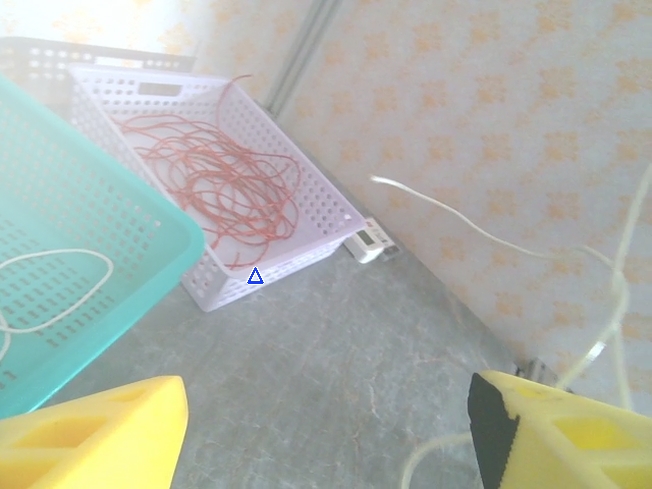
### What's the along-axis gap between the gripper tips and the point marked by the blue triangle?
27.3 cm

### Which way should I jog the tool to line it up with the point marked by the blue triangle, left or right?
Left

